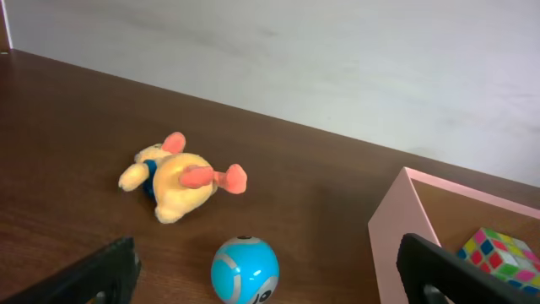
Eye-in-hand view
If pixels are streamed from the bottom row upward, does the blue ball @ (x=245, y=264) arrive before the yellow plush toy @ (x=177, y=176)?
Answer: yes
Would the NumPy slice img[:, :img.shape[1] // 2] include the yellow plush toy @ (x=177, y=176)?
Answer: yes
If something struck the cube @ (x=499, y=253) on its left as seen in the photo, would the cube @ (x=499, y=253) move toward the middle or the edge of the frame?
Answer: the edge
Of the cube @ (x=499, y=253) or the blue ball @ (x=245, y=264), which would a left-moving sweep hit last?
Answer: the blue ball
